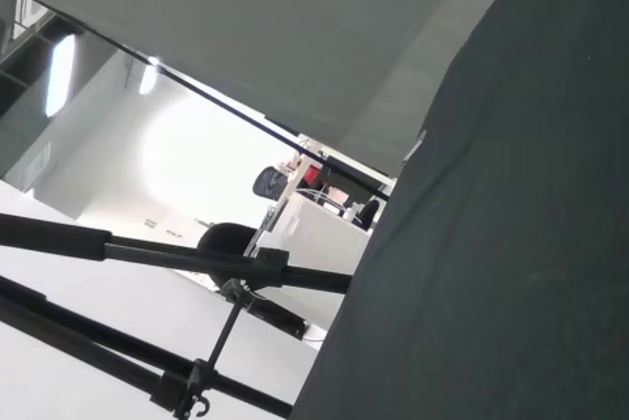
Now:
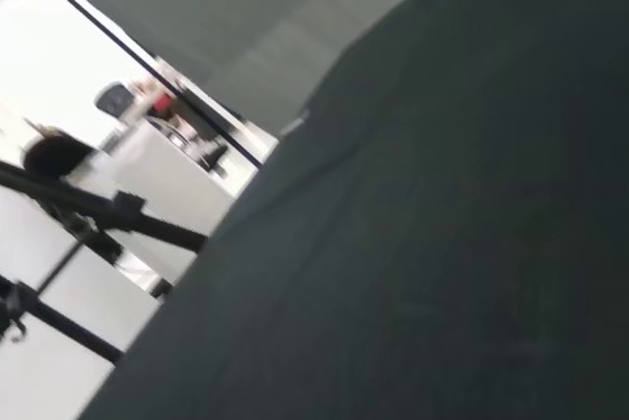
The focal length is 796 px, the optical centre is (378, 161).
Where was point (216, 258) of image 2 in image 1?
[362, 289]
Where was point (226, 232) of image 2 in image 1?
[368, 264]
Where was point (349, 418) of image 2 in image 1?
[490, 402]
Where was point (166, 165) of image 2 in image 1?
[322, 229]
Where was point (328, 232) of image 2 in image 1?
[453, 232]
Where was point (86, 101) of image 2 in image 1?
[247, 191]
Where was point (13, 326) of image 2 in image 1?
[197, 402]
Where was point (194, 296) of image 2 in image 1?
[348, 329]
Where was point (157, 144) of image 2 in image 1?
[309, 211]
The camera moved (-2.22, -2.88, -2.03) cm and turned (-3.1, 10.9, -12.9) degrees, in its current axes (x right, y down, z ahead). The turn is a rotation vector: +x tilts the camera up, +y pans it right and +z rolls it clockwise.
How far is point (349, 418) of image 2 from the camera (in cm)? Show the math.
Match in image 1: (490, 402)
Lens distortion: small
Corrected for the turn = (490, 402) rotated by (3.1, -10.9, 12.9) degrees = (288, 357)
Parallax in x = 288 - 349 = -61 px
Pixels from centre = 288 - 378 = -90 px
Depth = (focal length * move right - pixels from centre * move ahead) / parallax = (796 * (-2.22) - (-90) * (-2.03)) / (-61) = (-1767.12 - 182.7) / (-61) = -1949.82 / (-61) = 32.0 cm
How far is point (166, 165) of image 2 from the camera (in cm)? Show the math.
Match in image 1: (322, 229)
Lens distortion: small
Corrected for the turn = (322, 229) rotated by (3.1, -10.9, 12.9) degrees = (158, 156)
Parallax in y = 156 - 165 = -9 px, too small to triangulate
Estimated depth ≈ 254.1 cm
